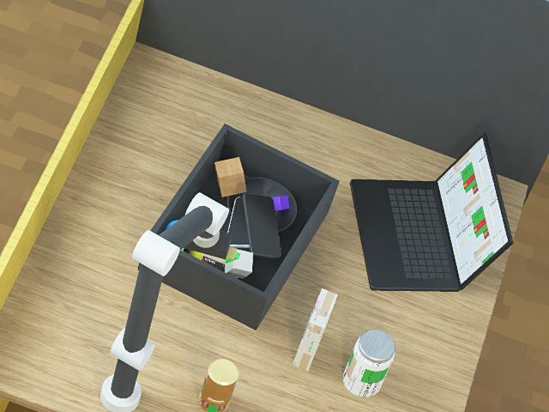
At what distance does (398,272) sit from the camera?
4554mm

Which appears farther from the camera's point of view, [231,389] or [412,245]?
[412,245]

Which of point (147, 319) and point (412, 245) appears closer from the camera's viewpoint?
point (147, 319)

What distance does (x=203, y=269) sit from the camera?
14.170ft

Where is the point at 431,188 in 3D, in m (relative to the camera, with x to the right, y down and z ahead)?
(0.377, -0.042, 4.736)

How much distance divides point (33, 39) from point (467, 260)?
176.9 centimetres

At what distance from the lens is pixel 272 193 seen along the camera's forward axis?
460.5 centimetres

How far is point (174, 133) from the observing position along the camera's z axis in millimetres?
4694

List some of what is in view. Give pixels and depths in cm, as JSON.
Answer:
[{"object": "box", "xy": [315, 330], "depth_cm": 423.2}, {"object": "phone", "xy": [262, 226], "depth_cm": 443.5}]

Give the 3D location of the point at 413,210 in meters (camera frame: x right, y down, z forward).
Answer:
(0.330, 0.011, 4.679)

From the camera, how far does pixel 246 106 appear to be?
15.727ft

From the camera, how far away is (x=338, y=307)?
4.471 m

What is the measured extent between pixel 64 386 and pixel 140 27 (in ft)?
3.391

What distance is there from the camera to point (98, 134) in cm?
464.4

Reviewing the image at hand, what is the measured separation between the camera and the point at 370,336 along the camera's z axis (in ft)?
13.952

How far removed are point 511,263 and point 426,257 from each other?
3.456ft

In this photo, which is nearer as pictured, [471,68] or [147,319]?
[147,319]

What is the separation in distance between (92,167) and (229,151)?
0.322 meters
